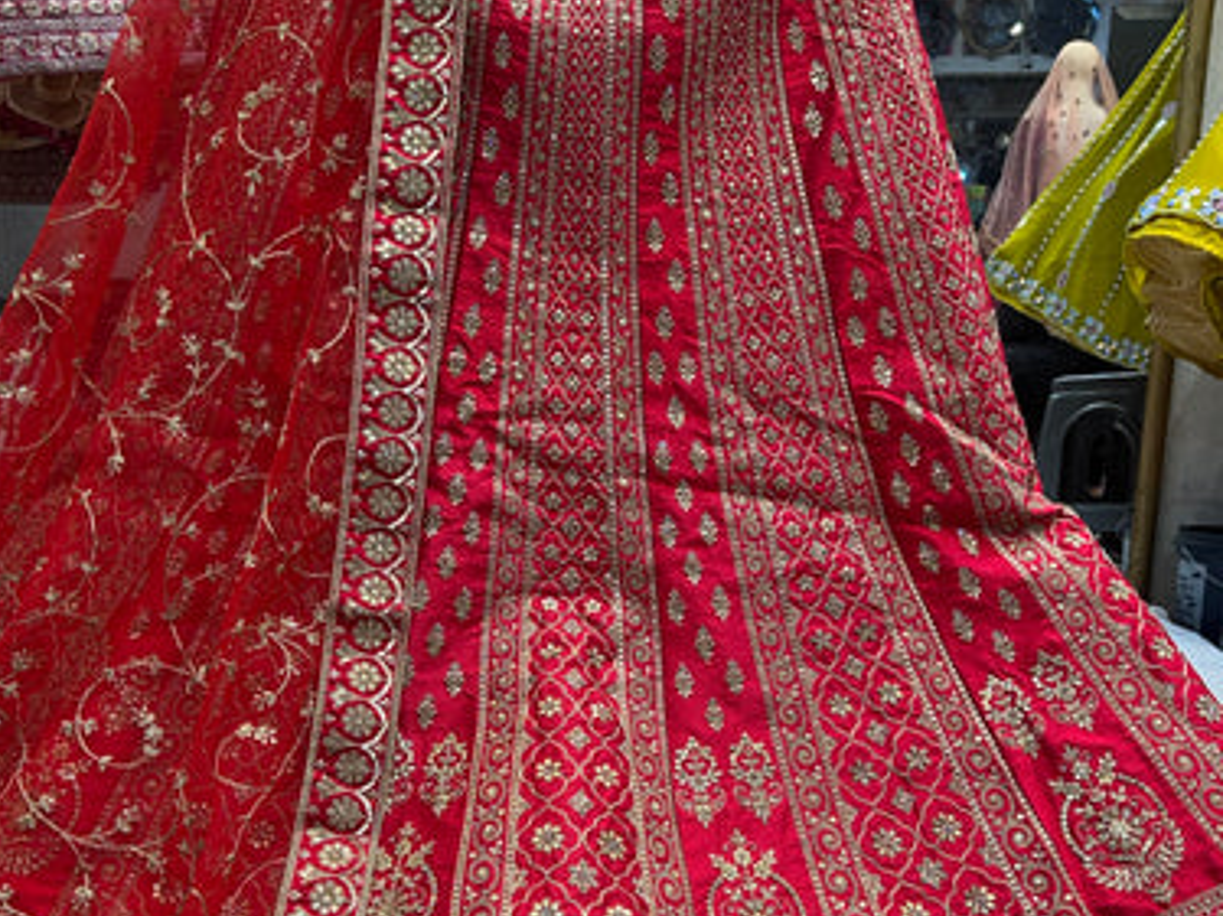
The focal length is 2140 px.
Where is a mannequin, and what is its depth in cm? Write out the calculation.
Location: (1048, 135)
Edge pixels: (983, 252), (1097, 50)
Span in pixels = √((1097 - 983)² + (252 - 50)²) = 232 px
Physical span ≈ 40.2 cm
Depth = focal length · physical span / span in pixels = 2140 · 40.2 / 232 = 370.8 cm
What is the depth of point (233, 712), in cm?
212.0
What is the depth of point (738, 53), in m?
2.412
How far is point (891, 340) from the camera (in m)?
2.379
